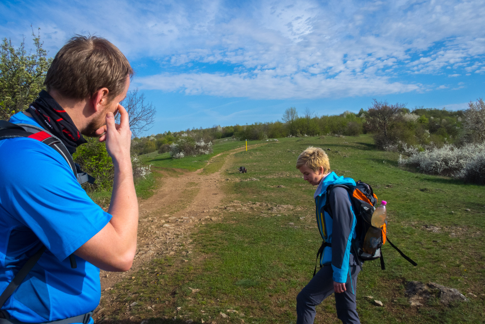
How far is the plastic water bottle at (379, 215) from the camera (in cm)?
261.5
